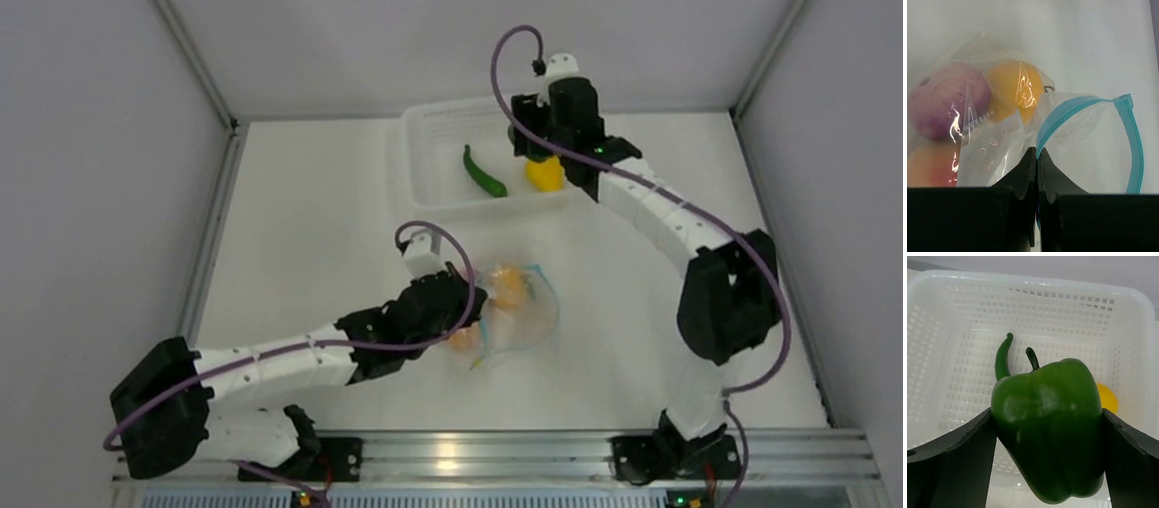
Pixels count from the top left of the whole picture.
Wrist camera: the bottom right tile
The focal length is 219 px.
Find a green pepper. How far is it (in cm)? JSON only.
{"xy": [1049, 431], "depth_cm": 11.5}
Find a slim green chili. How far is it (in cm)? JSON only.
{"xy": [1001, 356], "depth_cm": 35.1}
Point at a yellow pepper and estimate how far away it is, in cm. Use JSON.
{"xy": [1108, 399], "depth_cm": 28.1}
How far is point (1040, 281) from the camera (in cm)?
29.5
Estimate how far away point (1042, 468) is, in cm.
12.2
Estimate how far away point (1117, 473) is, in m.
0.103
